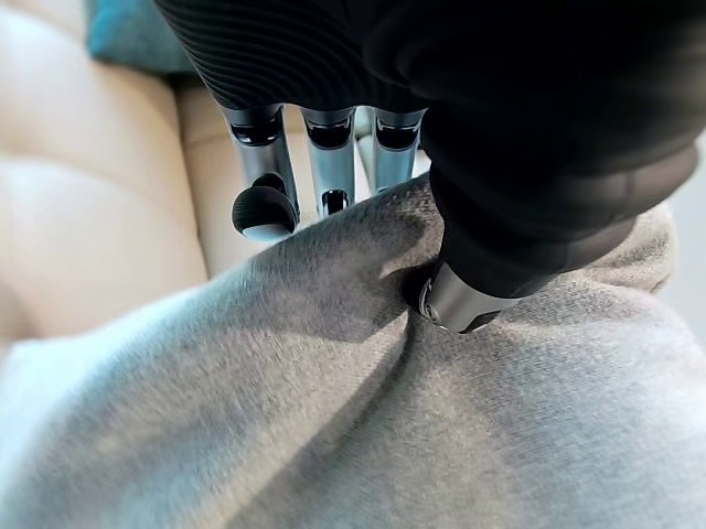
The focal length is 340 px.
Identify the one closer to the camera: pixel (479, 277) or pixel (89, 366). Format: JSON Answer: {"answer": "pixel (479, 277)"}
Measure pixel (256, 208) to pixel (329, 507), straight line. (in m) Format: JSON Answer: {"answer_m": 0.094}
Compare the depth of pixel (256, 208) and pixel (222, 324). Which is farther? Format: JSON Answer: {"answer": "pixel (256, 208)"}
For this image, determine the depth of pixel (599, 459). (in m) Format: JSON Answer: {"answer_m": 0.092}
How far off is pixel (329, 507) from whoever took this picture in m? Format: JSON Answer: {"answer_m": 0.100}
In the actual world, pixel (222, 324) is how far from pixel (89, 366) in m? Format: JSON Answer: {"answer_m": 0.040}
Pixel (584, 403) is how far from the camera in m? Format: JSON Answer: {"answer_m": 0.097}
